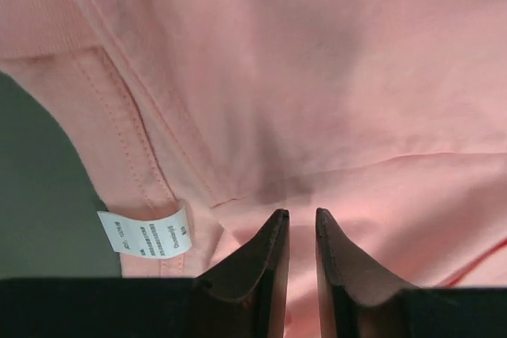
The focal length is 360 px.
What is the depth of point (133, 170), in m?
0.135
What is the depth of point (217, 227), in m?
0.159
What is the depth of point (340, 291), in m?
0.070
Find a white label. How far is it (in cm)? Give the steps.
Pixel: (157, 239)
Opposite edges: (108, 236), (189, 232)
Size in the image = sqrt((189 - 108)^2 + (236 - 232)^2) = 81 px
True size ≈ 3.4 cm
Distance from the camera = focal length * true size / size in the image = 360 * 3.4 / 81 = 15.1 cm
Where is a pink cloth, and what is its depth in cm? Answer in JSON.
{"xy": [403, 93], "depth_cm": 13.0}
